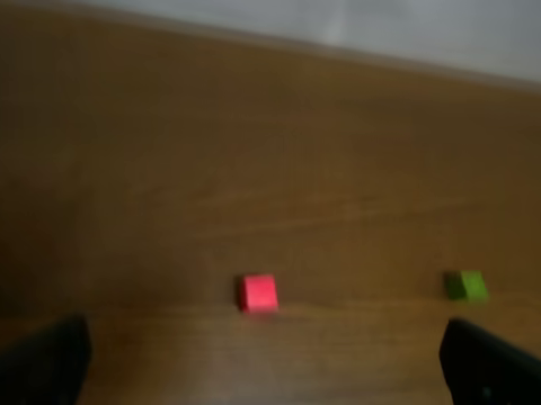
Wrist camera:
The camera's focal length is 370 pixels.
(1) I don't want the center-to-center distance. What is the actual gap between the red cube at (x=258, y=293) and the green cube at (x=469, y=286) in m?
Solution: roughly 0.20 metres
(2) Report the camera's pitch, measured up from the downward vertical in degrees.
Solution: roughly 33°
